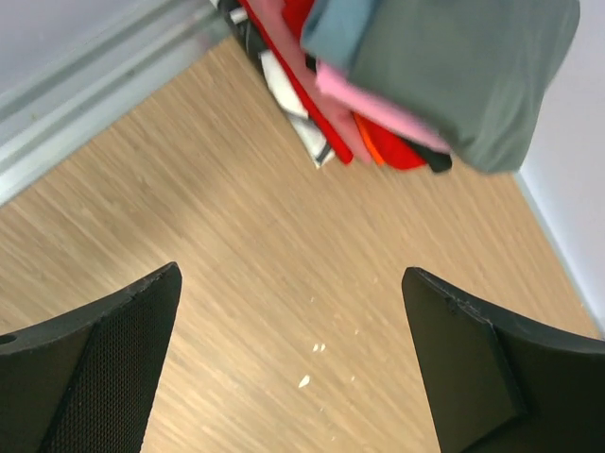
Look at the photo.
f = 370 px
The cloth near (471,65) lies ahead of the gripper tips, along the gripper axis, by 0.199 meters.
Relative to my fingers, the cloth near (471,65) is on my right.
